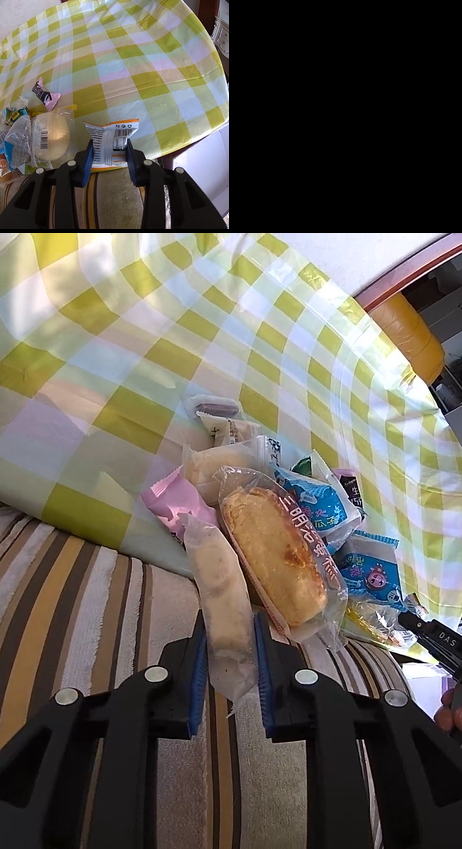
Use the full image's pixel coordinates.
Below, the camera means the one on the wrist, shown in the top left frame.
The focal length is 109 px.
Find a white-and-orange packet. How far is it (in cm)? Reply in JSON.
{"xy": [110, 139], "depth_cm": 11.6}
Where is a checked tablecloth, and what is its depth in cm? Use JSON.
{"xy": [128, 70], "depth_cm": 19.7}
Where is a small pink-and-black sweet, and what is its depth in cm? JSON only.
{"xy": [45, 95], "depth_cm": 17.4}
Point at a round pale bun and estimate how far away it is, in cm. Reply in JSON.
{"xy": [54, 139], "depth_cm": 12.0}
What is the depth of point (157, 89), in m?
0.17
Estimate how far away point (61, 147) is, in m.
0.12
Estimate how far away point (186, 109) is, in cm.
15.0
